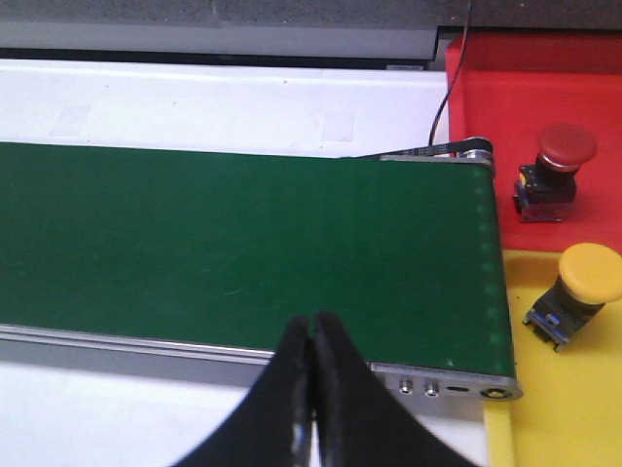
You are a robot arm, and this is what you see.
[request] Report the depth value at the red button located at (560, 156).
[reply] roughly 13 inches
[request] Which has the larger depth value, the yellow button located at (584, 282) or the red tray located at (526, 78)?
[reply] the red tray
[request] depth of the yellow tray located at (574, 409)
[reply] roughly 12 inches
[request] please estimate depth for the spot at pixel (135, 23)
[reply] roughly 20 inches
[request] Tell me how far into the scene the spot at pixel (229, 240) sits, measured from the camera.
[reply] roughly 12 inches
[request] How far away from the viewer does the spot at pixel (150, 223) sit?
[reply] roughly 13 inches
